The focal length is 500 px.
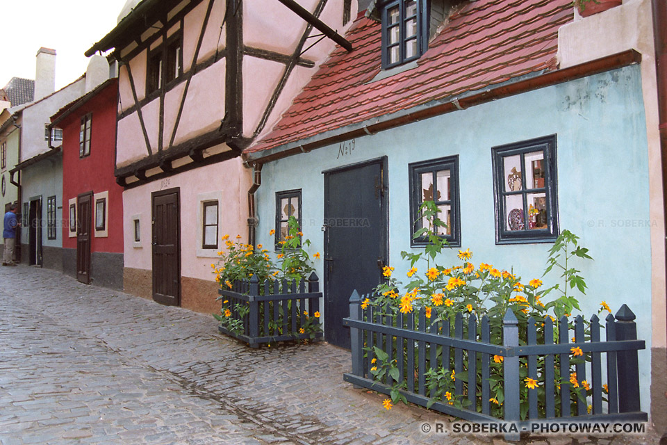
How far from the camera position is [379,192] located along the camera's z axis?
19.2ft

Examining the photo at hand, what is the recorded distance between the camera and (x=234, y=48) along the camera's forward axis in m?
8.03

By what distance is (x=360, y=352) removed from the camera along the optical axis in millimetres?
4586

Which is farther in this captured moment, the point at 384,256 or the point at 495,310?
the point at 384,256

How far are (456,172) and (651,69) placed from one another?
5.96 ft

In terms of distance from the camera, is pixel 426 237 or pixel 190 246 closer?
pixel 426 237

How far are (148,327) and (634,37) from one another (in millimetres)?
7219

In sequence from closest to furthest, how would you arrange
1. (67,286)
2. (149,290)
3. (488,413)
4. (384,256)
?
(488,413) < (384,256) < (149,290) < (67,286)

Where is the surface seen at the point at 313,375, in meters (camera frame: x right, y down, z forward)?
(-0.20, 1.55, 5.14)

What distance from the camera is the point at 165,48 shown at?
400 inches

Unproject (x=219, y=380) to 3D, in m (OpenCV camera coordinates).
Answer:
(-1.13, 1.57, 5.02)

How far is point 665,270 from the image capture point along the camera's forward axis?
3.38 m

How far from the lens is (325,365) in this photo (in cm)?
551

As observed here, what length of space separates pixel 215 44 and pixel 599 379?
7534 mm

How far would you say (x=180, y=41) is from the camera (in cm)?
975

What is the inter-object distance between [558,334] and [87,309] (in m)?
8.95

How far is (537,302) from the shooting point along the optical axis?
3709 mm

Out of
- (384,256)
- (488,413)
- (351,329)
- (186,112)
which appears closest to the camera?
(488,413)

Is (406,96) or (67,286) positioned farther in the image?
(67,286)

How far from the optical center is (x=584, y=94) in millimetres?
3936

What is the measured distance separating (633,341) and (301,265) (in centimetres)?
424

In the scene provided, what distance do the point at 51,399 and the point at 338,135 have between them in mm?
3945

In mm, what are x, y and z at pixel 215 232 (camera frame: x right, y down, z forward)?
(-2067, 177, 8859)
